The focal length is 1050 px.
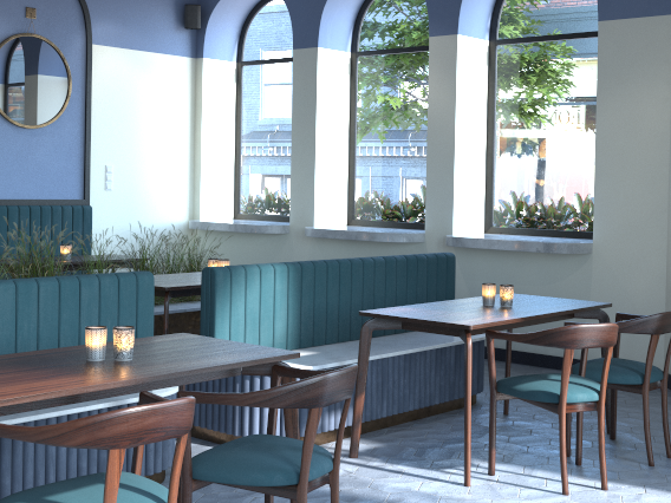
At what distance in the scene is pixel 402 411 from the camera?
6.15 m

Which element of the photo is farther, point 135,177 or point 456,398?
point 135,177

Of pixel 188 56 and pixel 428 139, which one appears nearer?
pixel 428 139

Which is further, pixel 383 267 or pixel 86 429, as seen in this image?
pixel 383 267

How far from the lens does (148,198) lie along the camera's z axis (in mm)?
10524

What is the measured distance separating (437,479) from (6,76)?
19.7 feet

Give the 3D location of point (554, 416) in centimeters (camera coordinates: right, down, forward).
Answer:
(135, 102, 650)

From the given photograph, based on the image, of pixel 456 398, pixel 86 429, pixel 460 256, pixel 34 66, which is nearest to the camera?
pixel 86 429

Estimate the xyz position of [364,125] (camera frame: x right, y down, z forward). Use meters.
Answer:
(0.28, -1.21, 10.03)

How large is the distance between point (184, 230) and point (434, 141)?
3223 mm

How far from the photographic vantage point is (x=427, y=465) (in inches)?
209

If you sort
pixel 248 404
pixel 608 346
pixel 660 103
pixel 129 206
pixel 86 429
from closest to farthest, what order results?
pixel 86 429, pixel 248 404, pixel 608 346, pixel 660 103, pixel 129 206

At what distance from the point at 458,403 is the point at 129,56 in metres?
5.38

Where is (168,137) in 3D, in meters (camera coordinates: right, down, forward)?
(-1.70, -1.16, 10.66)

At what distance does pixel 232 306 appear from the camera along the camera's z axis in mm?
5649

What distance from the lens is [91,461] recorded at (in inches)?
179

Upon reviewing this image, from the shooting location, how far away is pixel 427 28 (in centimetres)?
950

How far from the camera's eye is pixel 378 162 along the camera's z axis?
9932 mm

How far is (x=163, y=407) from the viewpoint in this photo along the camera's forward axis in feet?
9.68

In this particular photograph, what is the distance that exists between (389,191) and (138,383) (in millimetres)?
6548

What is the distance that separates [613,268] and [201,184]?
4710 mm

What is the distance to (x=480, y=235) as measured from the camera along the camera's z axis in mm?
8721

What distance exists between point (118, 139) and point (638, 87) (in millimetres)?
5055
